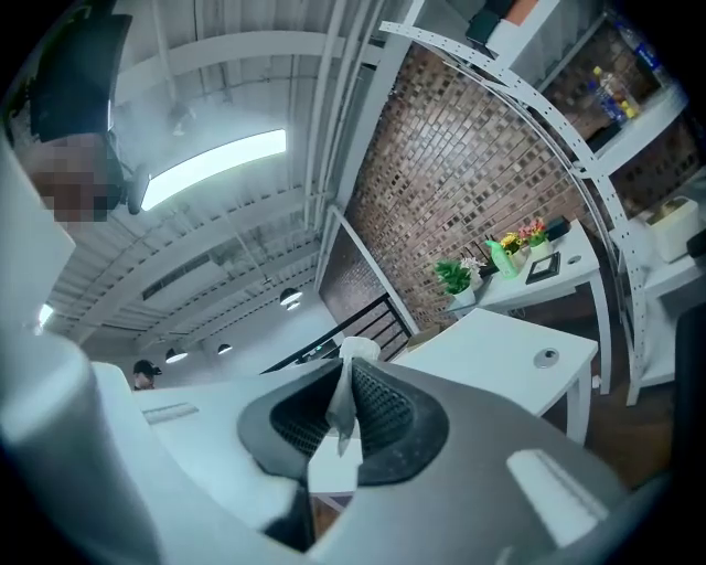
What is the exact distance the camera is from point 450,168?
0.979 metres

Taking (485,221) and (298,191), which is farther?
(298,191)

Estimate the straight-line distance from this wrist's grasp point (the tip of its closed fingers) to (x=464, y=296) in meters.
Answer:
0.857

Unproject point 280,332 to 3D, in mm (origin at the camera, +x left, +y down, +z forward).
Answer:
(2156, 1691, 4643)

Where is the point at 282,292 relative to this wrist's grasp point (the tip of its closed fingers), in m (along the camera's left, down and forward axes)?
(1.350, 0.270, 2.996)

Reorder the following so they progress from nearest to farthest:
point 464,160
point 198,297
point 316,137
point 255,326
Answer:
1. point 464,160
2. point 316,137
3. point 198,297
4. point 255,326

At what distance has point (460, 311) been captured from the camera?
2.750 ft

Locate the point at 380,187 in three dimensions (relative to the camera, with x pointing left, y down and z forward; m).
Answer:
(-0.286, -0.935, 1.614)

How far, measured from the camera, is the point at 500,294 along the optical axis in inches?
24.82

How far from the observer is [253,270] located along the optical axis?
3.202 metres

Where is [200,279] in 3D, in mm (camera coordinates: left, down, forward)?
(2240, 50, 1952)

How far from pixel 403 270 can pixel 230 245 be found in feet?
8.242

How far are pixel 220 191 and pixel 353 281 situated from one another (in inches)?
102.52

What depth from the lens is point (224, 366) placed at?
12.992ft

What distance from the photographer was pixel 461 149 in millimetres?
841

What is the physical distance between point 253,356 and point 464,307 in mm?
5394

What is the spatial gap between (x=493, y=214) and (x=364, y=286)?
91.71 inches

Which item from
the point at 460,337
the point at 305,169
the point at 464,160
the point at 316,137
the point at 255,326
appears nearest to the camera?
the point at 460,337

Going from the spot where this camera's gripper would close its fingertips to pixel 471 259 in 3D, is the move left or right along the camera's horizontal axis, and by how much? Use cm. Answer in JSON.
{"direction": "right", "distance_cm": 70.0}

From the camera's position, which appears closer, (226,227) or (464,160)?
(464,160)

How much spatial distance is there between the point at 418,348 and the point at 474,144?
127.3 centimetres

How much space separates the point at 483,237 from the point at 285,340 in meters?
5.163

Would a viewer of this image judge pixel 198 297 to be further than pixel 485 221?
Yes

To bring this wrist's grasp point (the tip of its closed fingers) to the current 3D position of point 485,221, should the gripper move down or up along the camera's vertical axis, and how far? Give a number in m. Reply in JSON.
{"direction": "up", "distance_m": 0.441}

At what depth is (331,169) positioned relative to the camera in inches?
67.70

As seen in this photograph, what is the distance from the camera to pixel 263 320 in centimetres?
459.5

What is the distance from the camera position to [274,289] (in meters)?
4.440
